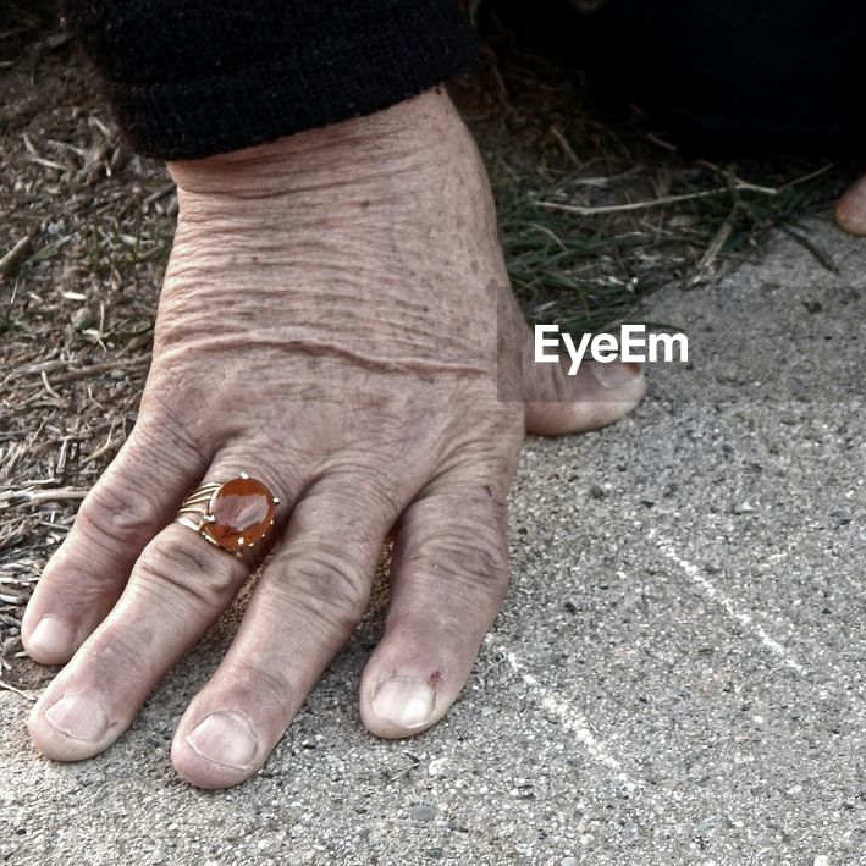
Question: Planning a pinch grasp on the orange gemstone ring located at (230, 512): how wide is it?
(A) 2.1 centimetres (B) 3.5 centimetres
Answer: A

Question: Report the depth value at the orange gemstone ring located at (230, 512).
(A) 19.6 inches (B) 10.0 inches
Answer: A

